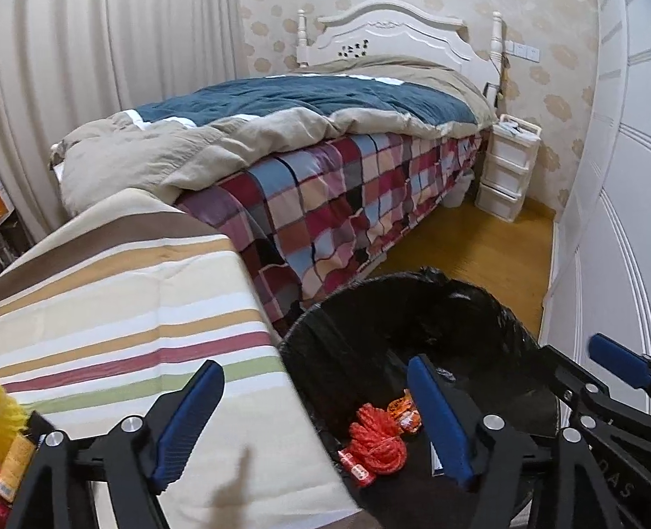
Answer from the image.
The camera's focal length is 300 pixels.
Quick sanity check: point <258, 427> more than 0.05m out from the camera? yes
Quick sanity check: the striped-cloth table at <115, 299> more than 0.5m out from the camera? no
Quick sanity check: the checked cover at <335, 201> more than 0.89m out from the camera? no
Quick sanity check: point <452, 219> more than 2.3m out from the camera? no
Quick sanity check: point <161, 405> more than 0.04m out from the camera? yes
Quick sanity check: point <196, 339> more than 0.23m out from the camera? no
